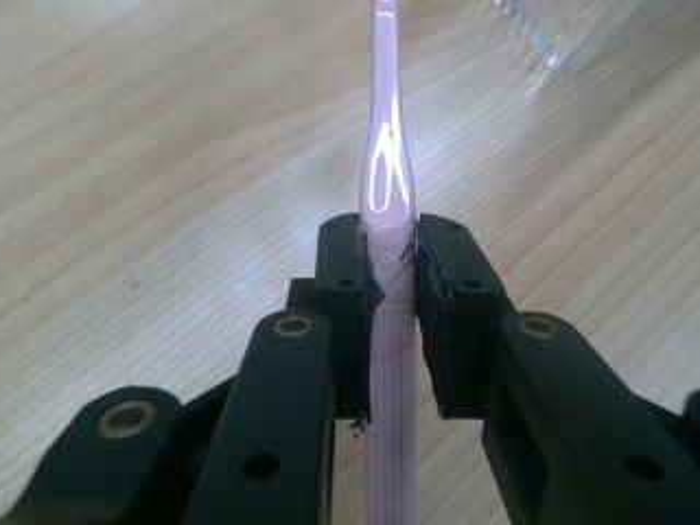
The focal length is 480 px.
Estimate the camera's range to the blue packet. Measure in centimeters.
I can't spot any blue packet.
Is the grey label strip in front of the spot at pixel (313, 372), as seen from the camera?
I can't tell, because I don't see any grey label strip.
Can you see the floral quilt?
No
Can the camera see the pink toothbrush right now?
Yes
